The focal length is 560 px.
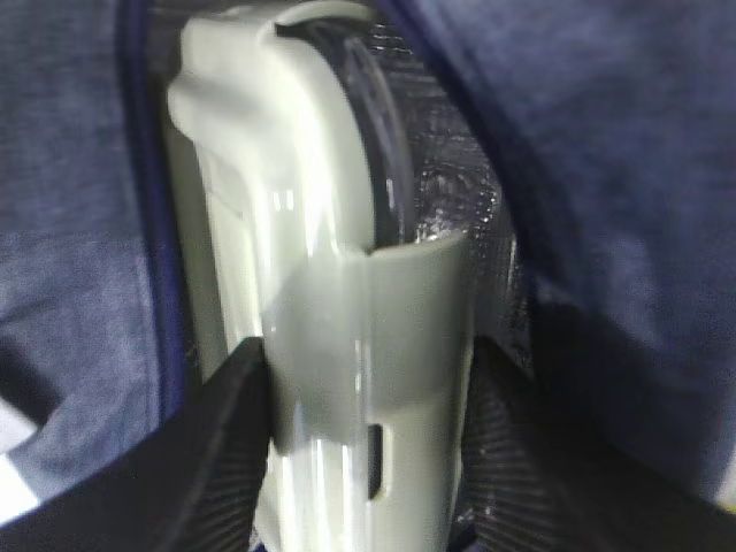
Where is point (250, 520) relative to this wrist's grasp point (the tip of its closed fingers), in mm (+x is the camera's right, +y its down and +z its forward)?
(-20, 20, -23)

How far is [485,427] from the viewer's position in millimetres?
98

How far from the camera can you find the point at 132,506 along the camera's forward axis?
63mm

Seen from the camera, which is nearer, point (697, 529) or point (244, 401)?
point (697, 529)

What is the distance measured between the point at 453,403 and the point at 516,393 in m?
0.013

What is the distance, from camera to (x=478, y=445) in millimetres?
102

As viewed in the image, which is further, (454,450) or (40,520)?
(454,450)

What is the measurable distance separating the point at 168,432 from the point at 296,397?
24 mm

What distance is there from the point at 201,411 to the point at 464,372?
0.156 feet

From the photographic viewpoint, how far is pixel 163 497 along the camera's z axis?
0.065 metres

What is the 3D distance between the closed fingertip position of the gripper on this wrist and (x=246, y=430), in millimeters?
34

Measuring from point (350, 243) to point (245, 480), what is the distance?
0.044 m

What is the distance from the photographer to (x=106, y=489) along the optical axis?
6.7cm

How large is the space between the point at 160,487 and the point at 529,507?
4.7 cm

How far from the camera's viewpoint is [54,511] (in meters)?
0.062

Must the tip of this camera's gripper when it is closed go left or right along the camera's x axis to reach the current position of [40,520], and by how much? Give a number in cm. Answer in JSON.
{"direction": "left", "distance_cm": 3.4}

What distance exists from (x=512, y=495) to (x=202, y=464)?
0.147 ft

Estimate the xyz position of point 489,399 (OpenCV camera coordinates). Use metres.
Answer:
(0.020, 0.024, 0.095)

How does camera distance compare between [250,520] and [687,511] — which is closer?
[687,511]

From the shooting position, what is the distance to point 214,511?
0.246 ft

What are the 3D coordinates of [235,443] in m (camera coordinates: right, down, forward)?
(-0.021, 0.029, 0.087)

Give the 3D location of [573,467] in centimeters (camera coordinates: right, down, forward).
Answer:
(2.6, 2.7, 7.2)

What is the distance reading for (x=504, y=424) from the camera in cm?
8.8

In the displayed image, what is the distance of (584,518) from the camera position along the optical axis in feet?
0.199
